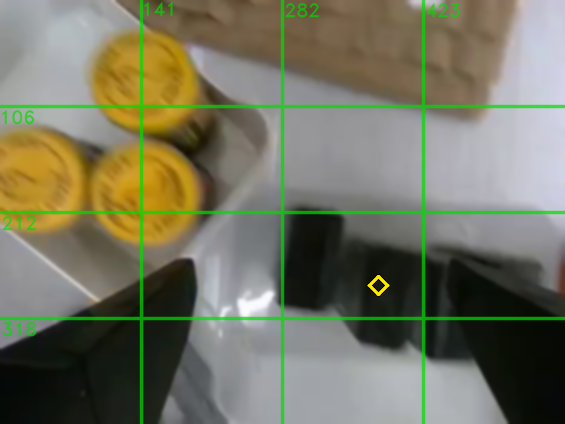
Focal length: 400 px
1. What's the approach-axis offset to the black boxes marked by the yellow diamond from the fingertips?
Around 9.5 cm to go.
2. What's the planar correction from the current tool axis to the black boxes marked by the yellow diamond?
Adjust 4.0 cm right and 6.2 cm down.
